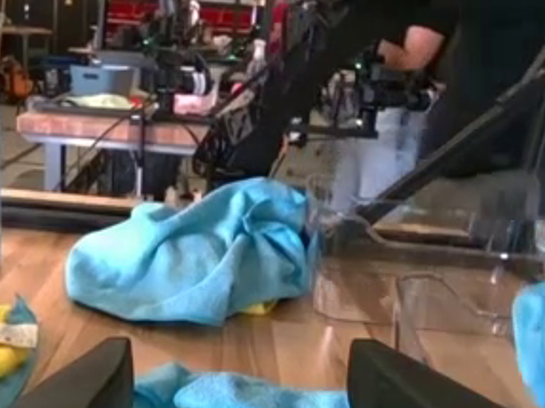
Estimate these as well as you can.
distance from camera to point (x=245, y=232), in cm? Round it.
Approx. 63 centimeters.
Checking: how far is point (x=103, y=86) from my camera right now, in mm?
Approx. 2073 millimeters.
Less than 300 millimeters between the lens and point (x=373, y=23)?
No.
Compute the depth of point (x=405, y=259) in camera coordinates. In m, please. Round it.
Approx. 0.78 meters.
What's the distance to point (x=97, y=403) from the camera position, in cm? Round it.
Approx. 7 centimeters.
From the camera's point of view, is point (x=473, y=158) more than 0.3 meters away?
Yes.
